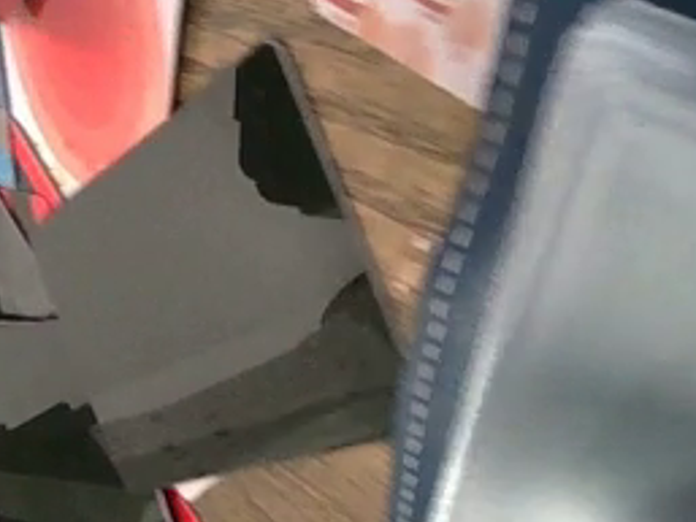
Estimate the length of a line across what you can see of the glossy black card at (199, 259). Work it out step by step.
Real size ≈ 5.4 cm
Edge pixels: (157, 127), (262, 457)
Size in the image = √((262 − 157)² + (457 − 127)²) = 346 px
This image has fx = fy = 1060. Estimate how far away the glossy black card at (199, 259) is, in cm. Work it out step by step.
Depth = focal length × real size ÷ size in the image = 1060 × 5.4 ÷ 346 = 16.5 cm
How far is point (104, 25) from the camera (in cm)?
16.5
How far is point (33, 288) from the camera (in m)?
0.22
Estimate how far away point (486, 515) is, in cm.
10.8
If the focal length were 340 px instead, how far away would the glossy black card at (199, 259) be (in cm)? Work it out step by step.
Depth = focal length × real size ÷ size in the image = 340 × 5.4 ÷ 346 = 5.3 cm
